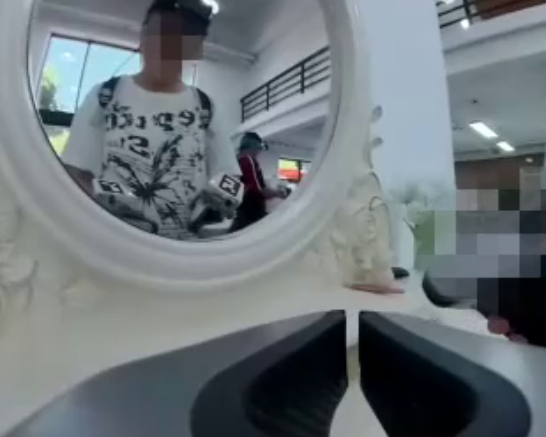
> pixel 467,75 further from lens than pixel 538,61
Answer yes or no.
yes
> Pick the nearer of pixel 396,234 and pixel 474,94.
pixel 396,234
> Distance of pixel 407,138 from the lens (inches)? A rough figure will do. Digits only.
22
